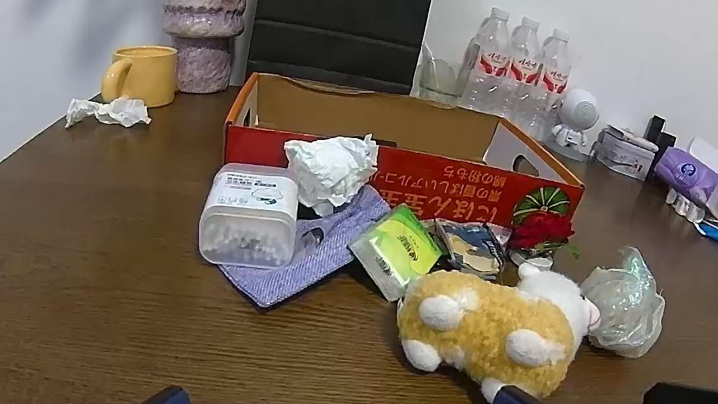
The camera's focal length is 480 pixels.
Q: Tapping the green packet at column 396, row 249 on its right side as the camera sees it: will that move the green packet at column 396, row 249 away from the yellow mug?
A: no
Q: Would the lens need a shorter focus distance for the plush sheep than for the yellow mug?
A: yes
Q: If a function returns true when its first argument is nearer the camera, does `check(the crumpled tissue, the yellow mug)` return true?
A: yes
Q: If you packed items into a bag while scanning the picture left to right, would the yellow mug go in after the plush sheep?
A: no
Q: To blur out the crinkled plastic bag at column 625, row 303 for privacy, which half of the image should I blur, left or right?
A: right
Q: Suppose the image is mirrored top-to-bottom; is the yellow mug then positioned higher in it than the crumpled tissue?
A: no
